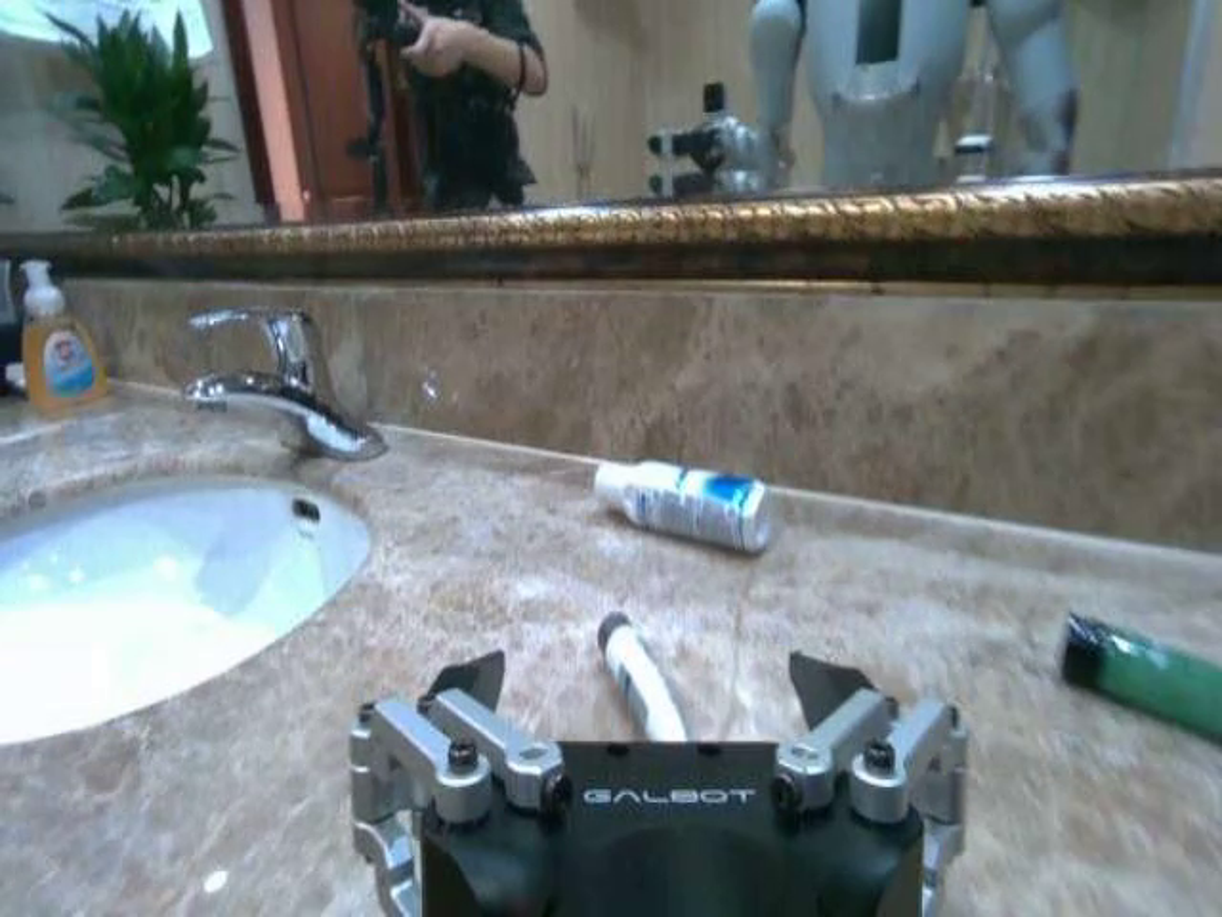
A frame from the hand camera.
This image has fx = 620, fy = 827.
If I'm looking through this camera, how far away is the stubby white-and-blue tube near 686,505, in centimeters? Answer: 45.2
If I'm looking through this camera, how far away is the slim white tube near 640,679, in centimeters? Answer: 30.9
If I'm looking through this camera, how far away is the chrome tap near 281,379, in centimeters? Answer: 63.5
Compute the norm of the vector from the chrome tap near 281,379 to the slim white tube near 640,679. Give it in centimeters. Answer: 50.6
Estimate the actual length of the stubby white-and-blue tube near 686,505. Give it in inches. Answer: 5.6
